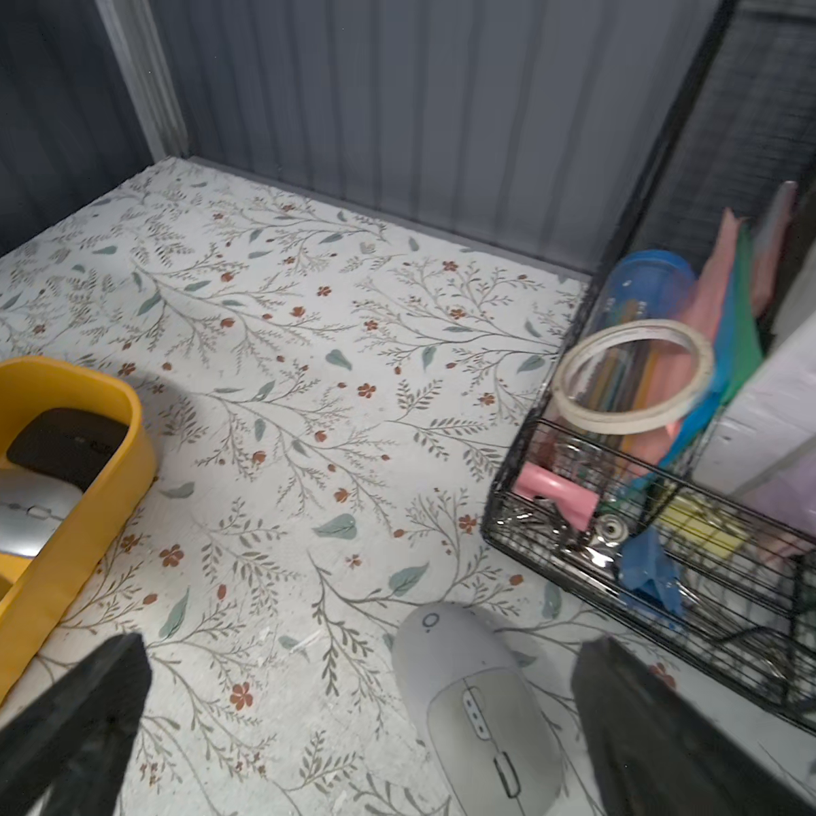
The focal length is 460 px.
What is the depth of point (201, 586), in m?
0.316
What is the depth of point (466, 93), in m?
0.472
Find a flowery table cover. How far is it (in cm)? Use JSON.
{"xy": [334, 352], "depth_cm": 44.6}
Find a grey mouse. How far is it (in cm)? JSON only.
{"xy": [465, 689], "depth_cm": 24.1}
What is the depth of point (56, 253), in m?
0.568
